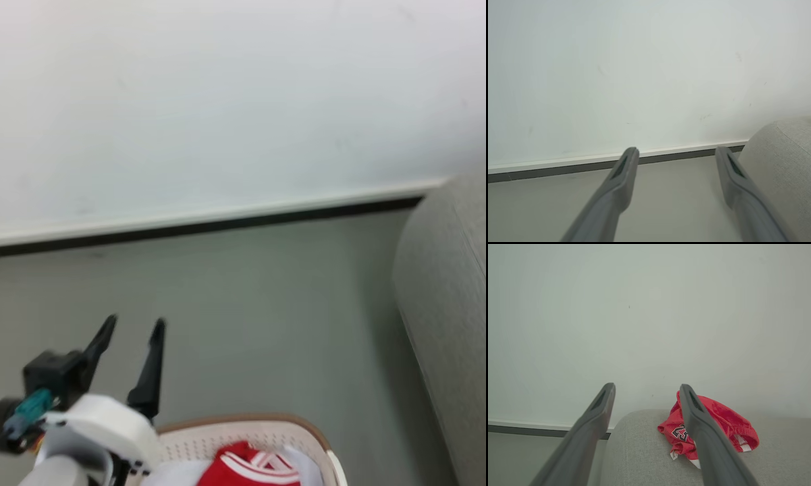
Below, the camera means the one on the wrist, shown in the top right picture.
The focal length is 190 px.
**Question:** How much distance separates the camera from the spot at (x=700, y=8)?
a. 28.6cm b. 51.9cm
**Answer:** b

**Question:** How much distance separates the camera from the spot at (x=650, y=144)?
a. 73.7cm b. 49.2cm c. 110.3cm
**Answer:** a

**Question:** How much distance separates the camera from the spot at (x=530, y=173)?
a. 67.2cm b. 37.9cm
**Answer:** a

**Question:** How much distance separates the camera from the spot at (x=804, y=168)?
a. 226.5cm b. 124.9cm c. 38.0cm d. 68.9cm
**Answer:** c

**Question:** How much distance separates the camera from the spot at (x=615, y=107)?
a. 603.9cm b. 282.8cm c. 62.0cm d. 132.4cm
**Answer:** c

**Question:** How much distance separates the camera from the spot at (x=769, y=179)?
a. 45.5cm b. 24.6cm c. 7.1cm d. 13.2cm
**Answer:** a

